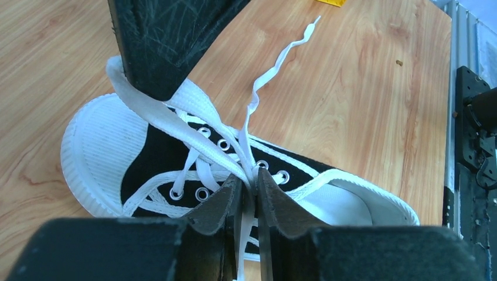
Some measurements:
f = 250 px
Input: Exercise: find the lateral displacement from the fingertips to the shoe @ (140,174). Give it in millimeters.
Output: 68 mm to the left.
